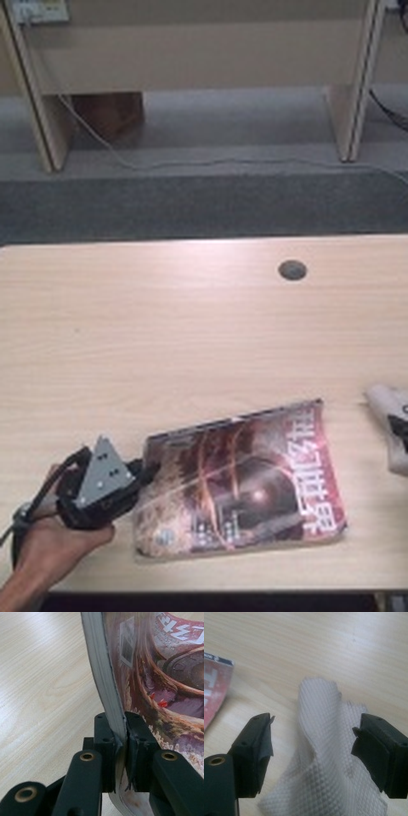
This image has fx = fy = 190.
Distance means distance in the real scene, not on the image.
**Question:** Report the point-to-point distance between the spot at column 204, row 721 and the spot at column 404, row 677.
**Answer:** Around 22.5 centimeters.

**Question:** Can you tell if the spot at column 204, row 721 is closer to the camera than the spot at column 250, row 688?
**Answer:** Yes

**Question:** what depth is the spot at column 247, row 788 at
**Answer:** The spot at column 247, row 788 sits about 6.9 centimeters away.

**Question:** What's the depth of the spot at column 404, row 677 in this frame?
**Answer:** About 22.2 centimeters from the camera.

